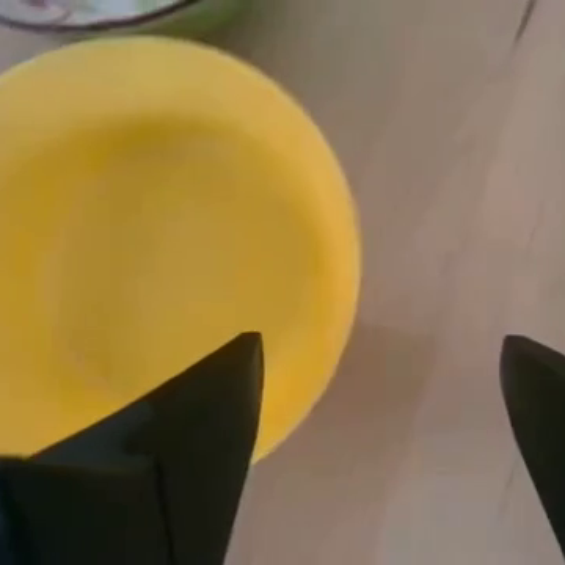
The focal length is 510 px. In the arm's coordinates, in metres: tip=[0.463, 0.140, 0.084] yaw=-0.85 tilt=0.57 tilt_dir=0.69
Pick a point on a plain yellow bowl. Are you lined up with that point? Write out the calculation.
Plain yellow bowl: pixel (127, 220)
Going straight down, the gripper lands at: (369, 371)
Offset right in the image ~ -0.066 m
Offset up in the image ~ 0.040 m
Image right, in the arm's axes = (cos(yaw), sin(yaw)) = (cos(-0.85), sin(-0.85)) = (0.660, -0.751)
Image up, in the arm's axes = (-sin(yaw), cos(yaw)) = (0.751, 0.660)
Move = offset right * image right + offset up * image up = -0.066 * (0.660, -0.751) + 0.040 * (0.751, 0.660) = (-0.014, 0.076) m
Target = tip + move = (0.463, 0.140) + (-0.014, 0.076) = (0.449, 0.216) m
Distance to move = sqrt((-0.014)**2 + 0.076**2) = 0.077 m
Lined up (within 0.02 m)? 0.077 >= 0.02, so no
